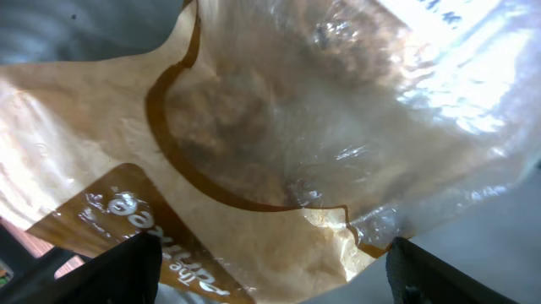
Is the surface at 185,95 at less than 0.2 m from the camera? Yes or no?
yes
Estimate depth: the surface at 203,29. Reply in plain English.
The surface at 203,29 sits about 0.100 m away.
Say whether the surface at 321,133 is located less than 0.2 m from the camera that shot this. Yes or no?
yes
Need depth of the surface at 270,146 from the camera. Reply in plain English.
Maybe 0.112 m.
